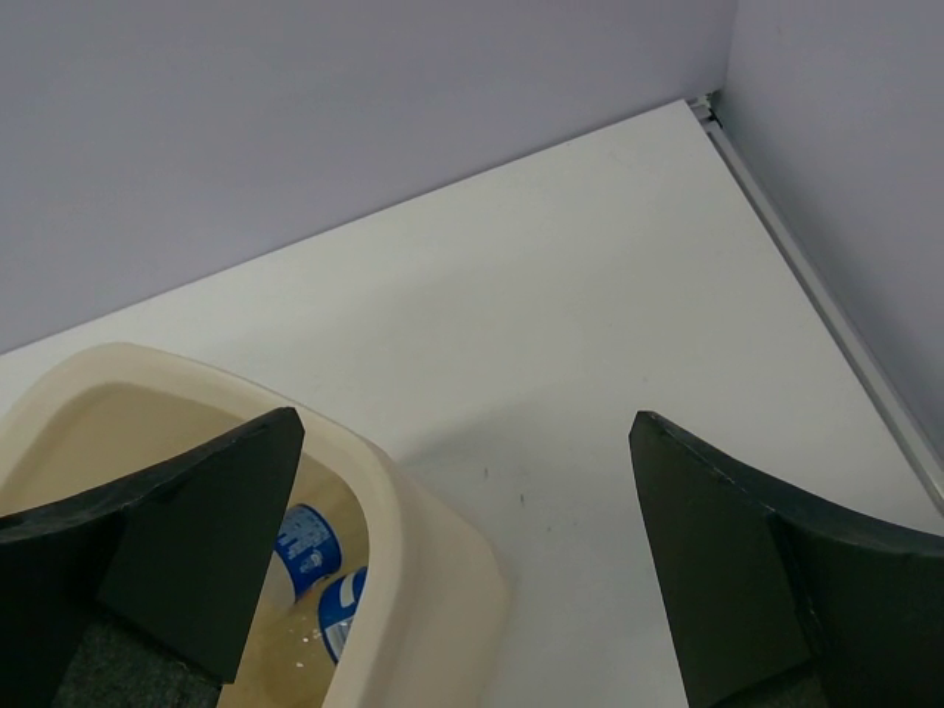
The left-right offset of the blue label at (306,545) with respect to the end effector is 11.4 cm left.
Along the gripper's pointing direction, the blue label at (306,545) lies ahead of the fingertips by 6.6 cm.
